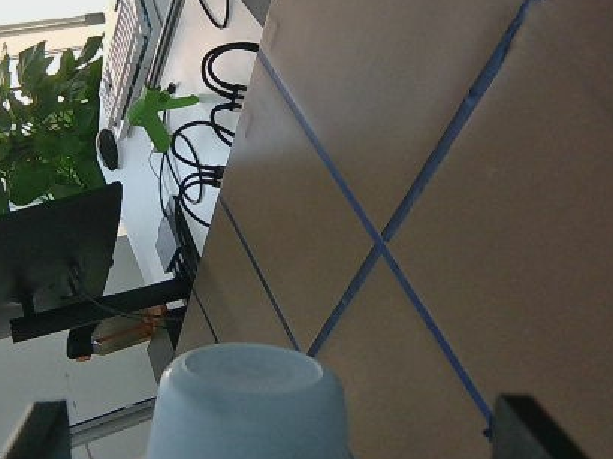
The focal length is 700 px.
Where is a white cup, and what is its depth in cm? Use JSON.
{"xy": [247, 434], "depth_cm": 19.7}
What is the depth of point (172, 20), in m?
0.897
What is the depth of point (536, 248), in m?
0.417
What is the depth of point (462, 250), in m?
0.477
